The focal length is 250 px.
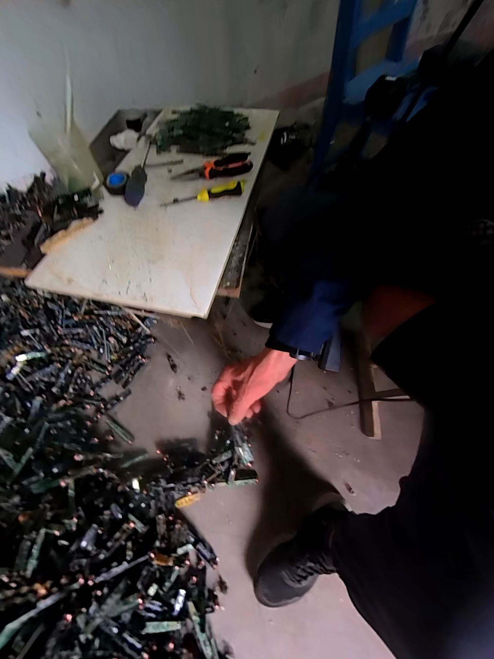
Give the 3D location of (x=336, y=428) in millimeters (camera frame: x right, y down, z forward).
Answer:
(238, 264, 661)

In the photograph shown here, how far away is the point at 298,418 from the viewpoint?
678mm

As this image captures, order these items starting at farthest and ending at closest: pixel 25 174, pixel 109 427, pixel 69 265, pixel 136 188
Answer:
1. pixel 25 174
2. pixel 109 427
3. pixel 136 188
4. pixel 69 265

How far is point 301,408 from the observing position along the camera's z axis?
69.0cm

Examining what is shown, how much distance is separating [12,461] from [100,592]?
36.6 cm

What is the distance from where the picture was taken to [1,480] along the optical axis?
0.58m

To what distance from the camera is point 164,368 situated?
2.518ft

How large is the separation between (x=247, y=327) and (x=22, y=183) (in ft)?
3.61

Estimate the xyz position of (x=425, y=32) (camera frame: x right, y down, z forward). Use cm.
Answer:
(74.5, -124.3, 103.8)

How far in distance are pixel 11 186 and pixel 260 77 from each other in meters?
1.07

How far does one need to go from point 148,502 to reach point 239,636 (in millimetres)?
308

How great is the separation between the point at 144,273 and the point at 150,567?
1.921 feet

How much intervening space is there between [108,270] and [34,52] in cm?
104.2

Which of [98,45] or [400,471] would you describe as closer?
[400,471]

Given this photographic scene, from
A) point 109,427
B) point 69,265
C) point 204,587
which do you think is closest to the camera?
point 69,265

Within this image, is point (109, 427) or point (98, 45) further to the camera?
point (98, 45)

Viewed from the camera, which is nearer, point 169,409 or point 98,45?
point 169,409

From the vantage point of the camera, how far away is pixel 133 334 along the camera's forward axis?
795 millimetres

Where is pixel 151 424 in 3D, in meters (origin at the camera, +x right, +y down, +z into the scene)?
(-0.265, 0.264, 0.692)

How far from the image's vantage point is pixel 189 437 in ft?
2.20

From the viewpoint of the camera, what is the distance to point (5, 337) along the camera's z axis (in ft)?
2.59

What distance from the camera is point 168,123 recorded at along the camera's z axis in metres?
0.55

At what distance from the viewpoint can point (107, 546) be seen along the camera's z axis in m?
0.50
